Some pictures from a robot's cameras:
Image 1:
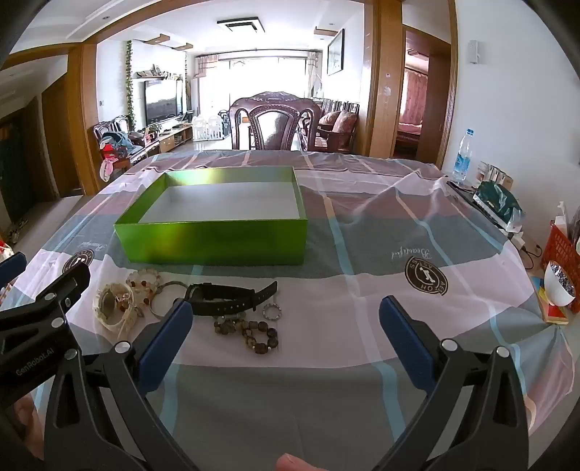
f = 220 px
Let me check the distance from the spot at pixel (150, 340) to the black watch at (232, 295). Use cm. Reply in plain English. Just about 17.5 centimetres.
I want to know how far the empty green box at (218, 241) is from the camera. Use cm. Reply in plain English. I'd say 27.6 centimetres.
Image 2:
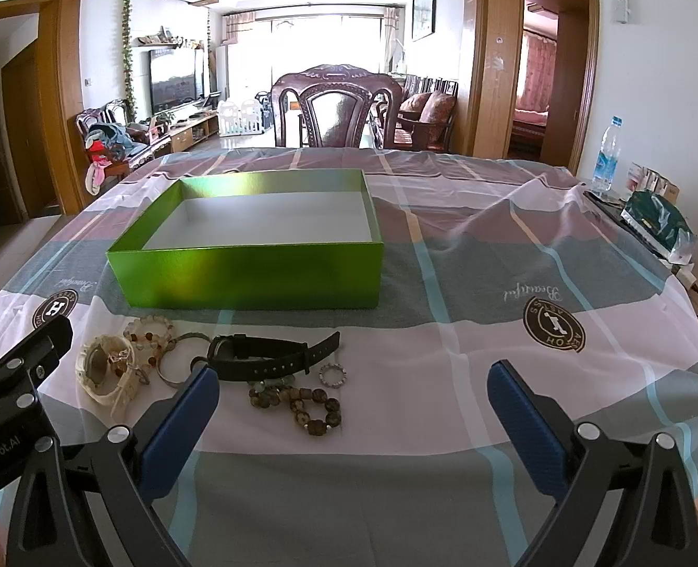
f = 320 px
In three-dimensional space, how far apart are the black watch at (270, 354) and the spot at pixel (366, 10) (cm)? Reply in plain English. My estimate is 624.3 centimetres.
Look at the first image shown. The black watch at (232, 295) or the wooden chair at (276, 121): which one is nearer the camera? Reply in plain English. The black watch is closer to the camera.
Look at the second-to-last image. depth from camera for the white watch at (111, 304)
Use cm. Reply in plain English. Somewhere near 20.9 centimetres.
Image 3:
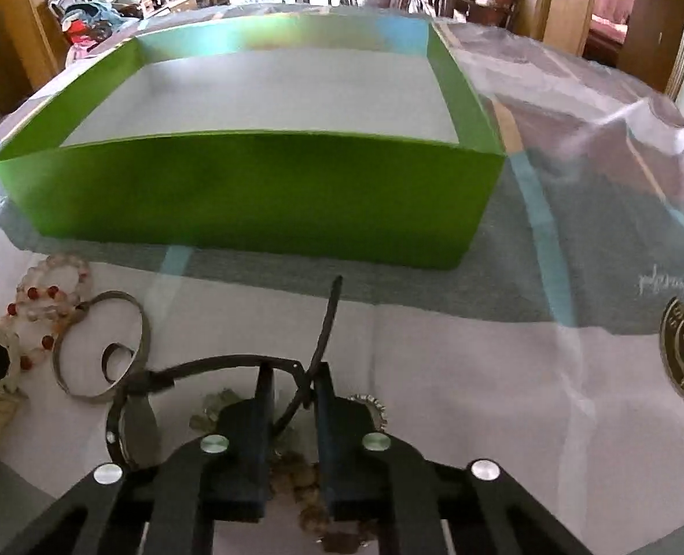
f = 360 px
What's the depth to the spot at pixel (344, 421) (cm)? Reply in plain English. Around 8.9 centimetres.
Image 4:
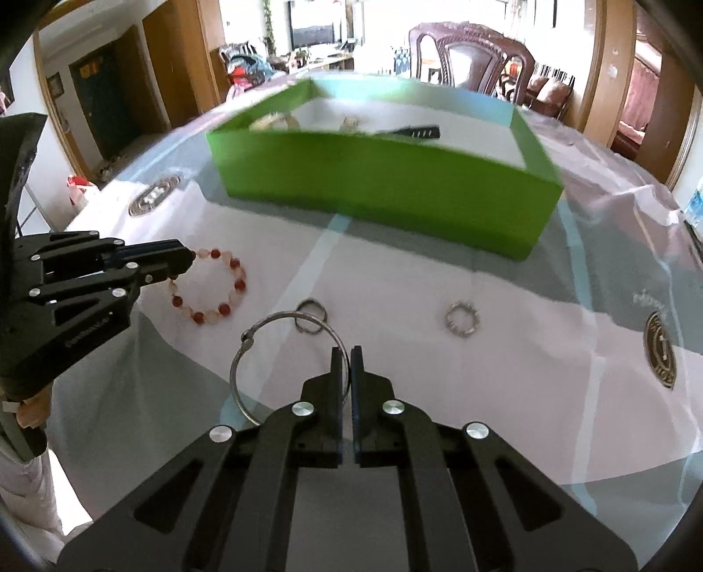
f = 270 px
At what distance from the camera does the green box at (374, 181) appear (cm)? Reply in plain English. The camera is 17.4 centimetres from the green box at (374, 181).
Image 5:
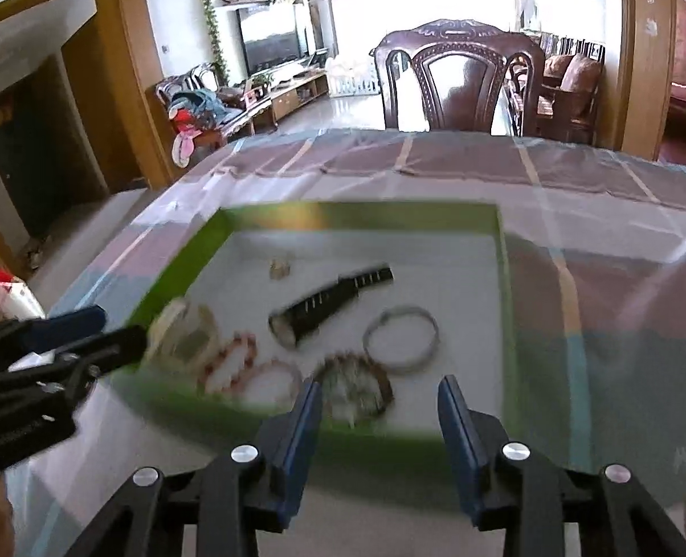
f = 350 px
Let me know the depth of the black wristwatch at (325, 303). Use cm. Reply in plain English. Roughly 28.9 centimetres.
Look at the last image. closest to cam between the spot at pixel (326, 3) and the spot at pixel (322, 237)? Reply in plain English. Pretty sure it's the spot at pixel (322, 237).
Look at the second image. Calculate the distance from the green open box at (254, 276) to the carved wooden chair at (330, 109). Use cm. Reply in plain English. Best guess: 92.0 centimetres.
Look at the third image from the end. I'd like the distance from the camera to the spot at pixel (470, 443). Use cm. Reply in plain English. It's 12.9 centimetres away.
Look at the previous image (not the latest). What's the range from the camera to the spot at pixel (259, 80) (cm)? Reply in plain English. The camera is 216.1 centimetres from the spot at pixel (259, 80).
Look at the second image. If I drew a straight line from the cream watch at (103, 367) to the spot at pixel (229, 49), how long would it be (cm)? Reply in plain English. 627.7 centimetres
